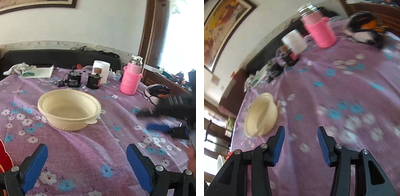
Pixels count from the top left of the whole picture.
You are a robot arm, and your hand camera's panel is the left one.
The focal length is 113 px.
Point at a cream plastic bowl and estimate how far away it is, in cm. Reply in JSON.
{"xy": [68, 110], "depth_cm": 30.7}
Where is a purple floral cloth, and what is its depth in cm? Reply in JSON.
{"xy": [91, 155], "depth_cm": 19.5}
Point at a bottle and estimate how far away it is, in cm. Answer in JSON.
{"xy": [131, 80], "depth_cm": 46.7}
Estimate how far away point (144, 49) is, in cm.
140.5
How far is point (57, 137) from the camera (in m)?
0.224
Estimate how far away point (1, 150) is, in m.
0.122
